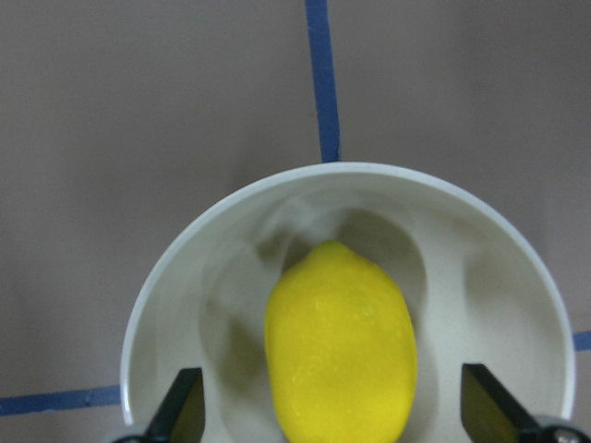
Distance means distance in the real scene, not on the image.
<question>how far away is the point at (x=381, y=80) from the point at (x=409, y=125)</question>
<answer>Around 0.024 m</answer>
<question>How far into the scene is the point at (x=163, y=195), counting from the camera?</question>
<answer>Around 0.207 m</answer>
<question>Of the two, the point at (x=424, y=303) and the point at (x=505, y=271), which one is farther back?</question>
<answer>The point at (x=424, y=303)</answer>
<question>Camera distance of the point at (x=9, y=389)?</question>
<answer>Around 0.222 m</answer>
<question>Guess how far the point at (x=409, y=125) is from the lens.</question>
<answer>Around 0.201 m</answer>
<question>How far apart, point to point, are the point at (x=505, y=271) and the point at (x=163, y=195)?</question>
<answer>Around 0.153 m</answer>
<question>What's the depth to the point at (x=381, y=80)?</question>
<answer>Around 0.198 m</answer>
